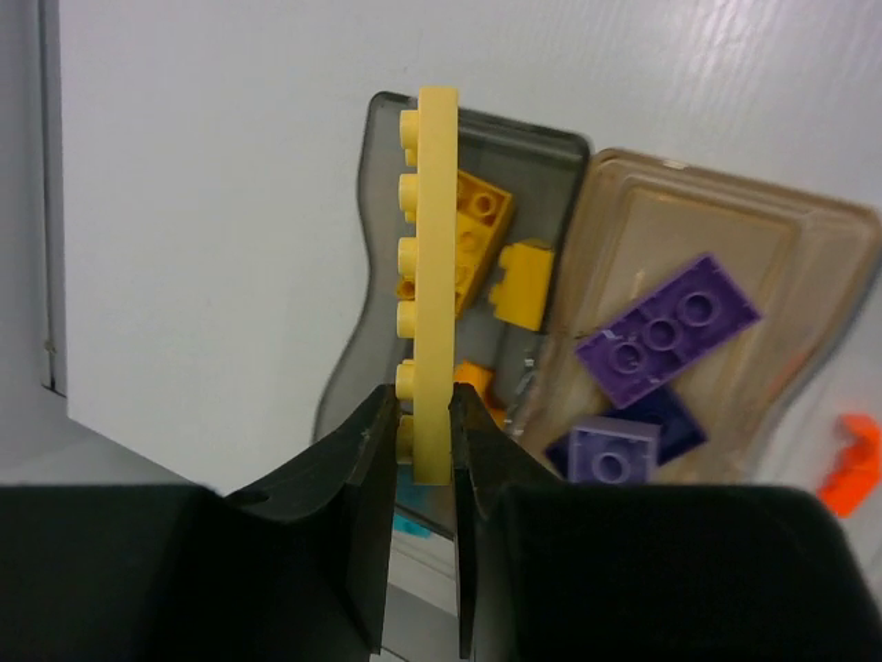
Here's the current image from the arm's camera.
Determine the physical width of the purple brick at column 699, row 309. About 3.0 centimetres.
How far does the purple brick at column 699, row 309 extend at its longest? It's about 6.2 centimetres long.
Depth estimate for the purple brick at column 699, row 309, please. Depth: 20.0 centimetres.
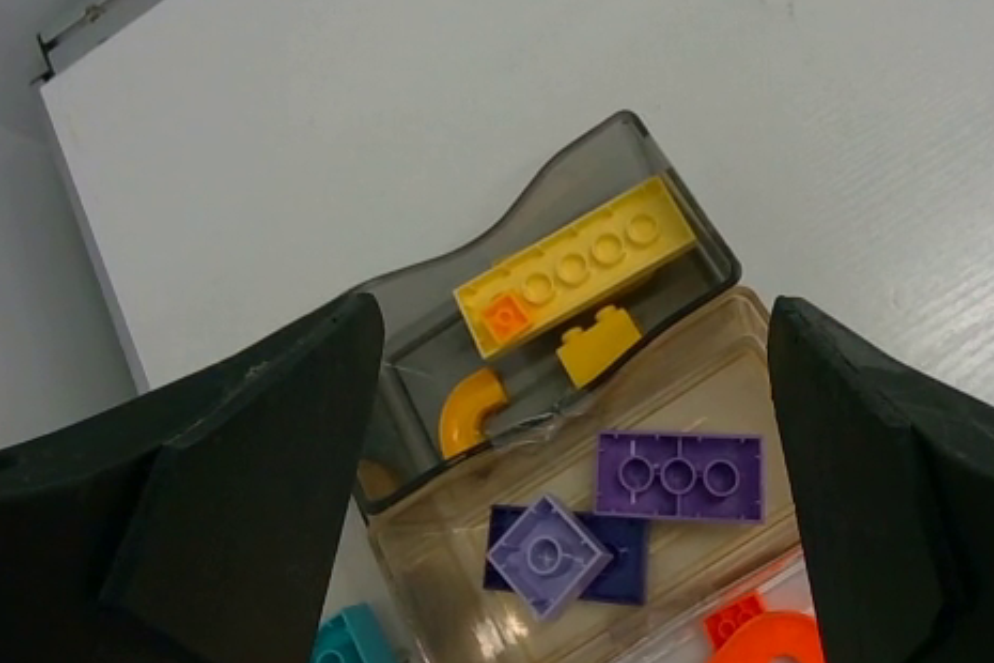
Depth estimate for the hollow teal block, please. Depth: 32.1 centimetres.
